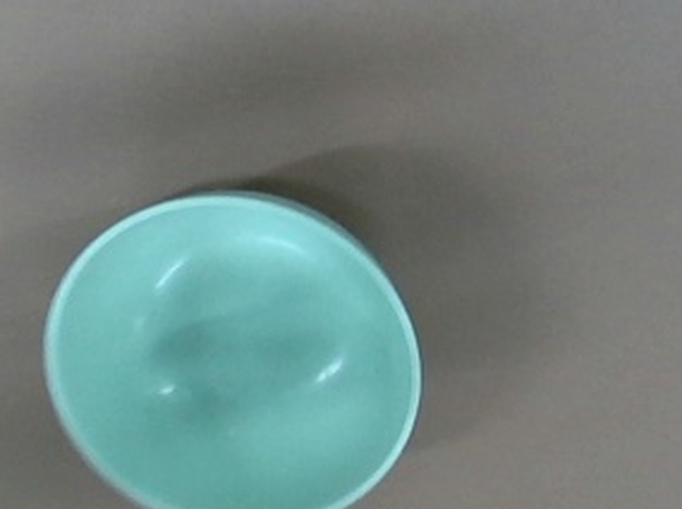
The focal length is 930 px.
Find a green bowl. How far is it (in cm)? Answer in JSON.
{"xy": [235, 350], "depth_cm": 37.7}
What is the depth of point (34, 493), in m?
0.420
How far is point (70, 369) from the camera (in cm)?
34.5
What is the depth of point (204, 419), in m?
0.384
